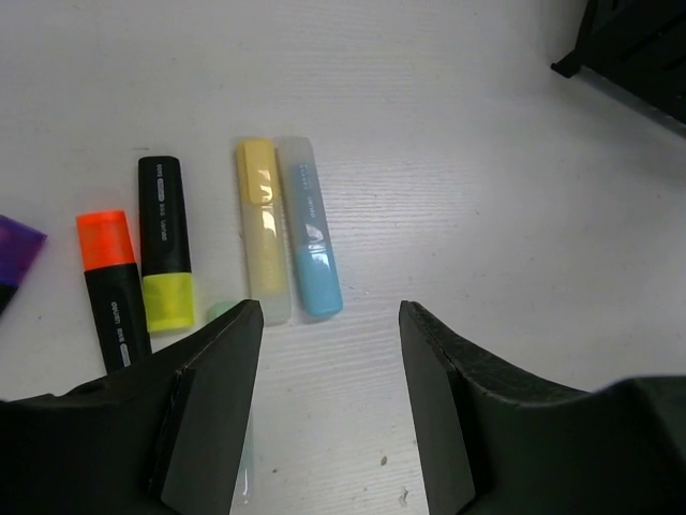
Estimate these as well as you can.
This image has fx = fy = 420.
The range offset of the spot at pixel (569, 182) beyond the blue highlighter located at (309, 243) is 7.4 centimeters.
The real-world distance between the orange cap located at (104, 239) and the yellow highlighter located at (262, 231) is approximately 8.8 centimeters.
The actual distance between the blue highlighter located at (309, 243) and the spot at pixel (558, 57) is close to 27.7 centimeters.
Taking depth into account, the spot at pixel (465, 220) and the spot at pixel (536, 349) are 11.0 centimeters apart.
